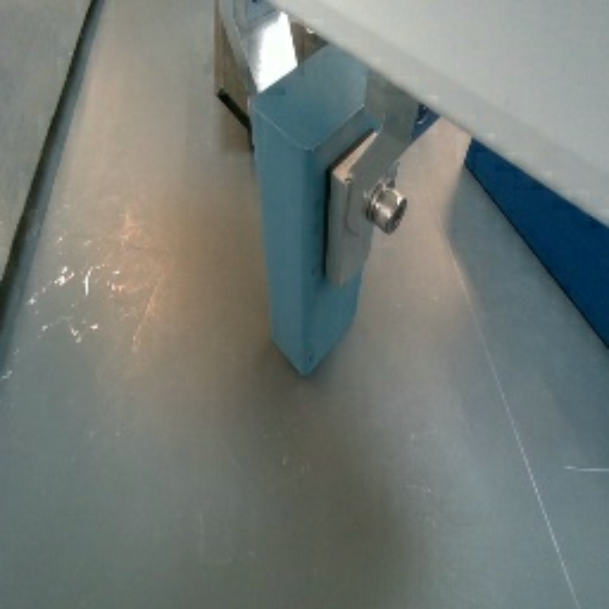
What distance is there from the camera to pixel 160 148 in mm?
258

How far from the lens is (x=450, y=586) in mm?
142

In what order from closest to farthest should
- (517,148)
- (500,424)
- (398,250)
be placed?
(517,148), (500,424), (398,250)

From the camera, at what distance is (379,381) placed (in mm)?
180

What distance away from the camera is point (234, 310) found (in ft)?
0.650

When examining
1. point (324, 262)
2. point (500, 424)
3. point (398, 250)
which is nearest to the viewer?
point (324, 262)

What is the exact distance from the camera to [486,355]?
186mm

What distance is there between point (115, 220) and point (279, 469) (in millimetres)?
155

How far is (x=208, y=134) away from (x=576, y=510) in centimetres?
26.3

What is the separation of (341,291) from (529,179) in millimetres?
123

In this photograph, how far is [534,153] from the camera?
61 millimetres

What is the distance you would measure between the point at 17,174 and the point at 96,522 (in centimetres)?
16.9

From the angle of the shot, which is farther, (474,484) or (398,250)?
(398,250)

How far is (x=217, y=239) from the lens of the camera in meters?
0.220

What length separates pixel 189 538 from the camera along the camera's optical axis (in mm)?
150

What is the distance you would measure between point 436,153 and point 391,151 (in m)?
0.162

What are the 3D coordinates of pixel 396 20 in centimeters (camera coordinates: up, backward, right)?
(3.9, -6.7, 1.8)

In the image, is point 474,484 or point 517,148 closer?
point 517,148

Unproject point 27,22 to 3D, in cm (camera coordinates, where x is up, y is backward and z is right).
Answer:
(15.7, -27.3, -20.0)

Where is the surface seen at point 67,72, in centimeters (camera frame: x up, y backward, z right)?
(13.5, -28.5, -17.8)

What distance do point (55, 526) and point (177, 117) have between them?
0.691ft

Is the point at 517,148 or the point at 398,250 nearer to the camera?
the point at 517,148

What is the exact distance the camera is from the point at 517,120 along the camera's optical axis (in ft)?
0.199
